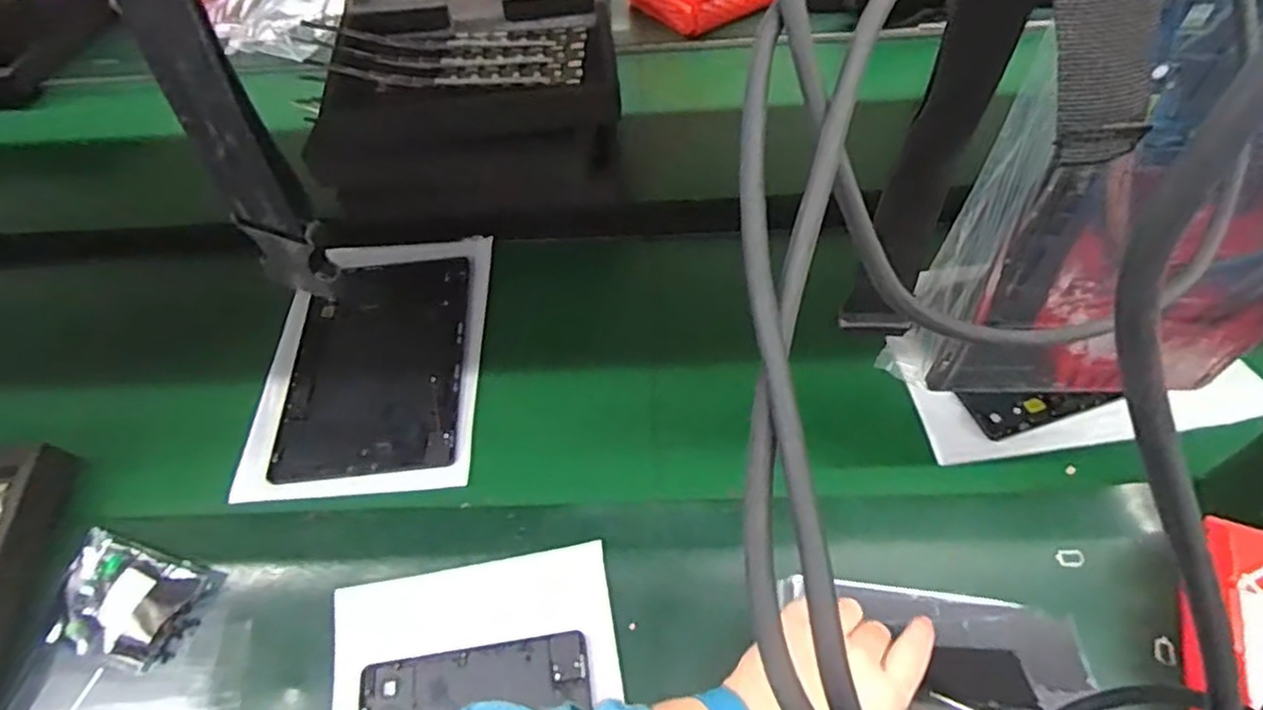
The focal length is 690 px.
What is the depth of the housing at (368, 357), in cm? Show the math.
Edge pixels: (365, 266), (365, 475)
True size ~ 19.3 cm
Size in pixels = 475 - 266 = 209 px
Distance from the camera = focal length * true size / size in pixels = 690 * 19.3 / 209 = 63.7 cm
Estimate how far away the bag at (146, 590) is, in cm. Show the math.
Edge pixels: (64, 577), (198, 625)
True size ~ 10.6 cm
Size in pixels = sqrt((198 - 64)**2 + (625 - 577)**2) = 142 px
Distance from the camera = focal length * true size / size in pixels = 690 * 10.6 / 142 = 51.5 cm
